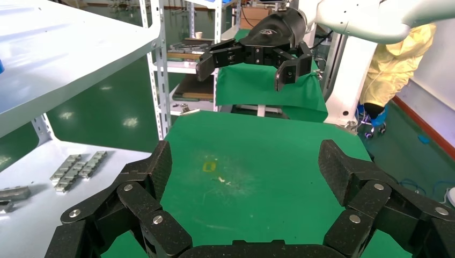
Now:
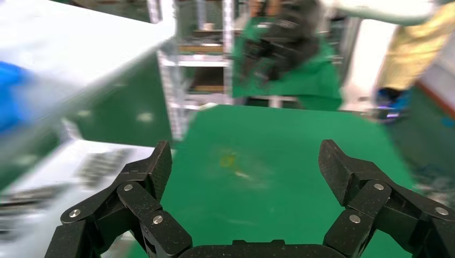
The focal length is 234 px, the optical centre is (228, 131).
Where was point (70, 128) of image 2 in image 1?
[50, 129]
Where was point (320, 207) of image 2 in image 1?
[302, 214]
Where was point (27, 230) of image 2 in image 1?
out of view
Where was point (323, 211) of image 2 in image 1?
[305, 218]
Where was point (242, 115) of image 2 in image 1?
[228, 122]
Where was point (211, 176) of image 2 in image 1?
[194, 181]
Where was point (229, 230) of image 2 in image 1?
[210, 236]
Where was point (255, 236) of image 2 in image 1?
hidden
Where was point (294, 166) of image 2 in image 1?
[278, 174]
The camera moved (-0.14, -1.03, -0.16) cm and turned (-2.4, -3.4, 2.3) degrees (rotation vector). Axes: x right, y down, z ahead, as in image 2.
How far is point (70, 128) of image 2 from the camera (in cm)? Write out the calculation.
In image 1: (50, 129)
Lens distortion: small
Without the rotation = (50, 129) rotated by (2.4, 3.4, -2.3) degrees = (71, 126)
Parallax in y = 126 - 128 = -2 px, too small to triangulate
Estimated depth: about 69.9 cm
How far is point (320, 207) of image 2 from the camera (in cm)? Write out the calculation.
In image 1: (302, 214)
Lens distortion: small
Without the rotation = (302, 214) rotated by (2.4, 3.4, -2.3) degrees = (320, 201)
Parallax in y = 201 - 207 = -6 px, too small to triangulate
Estimated depth: about 43.2 cm
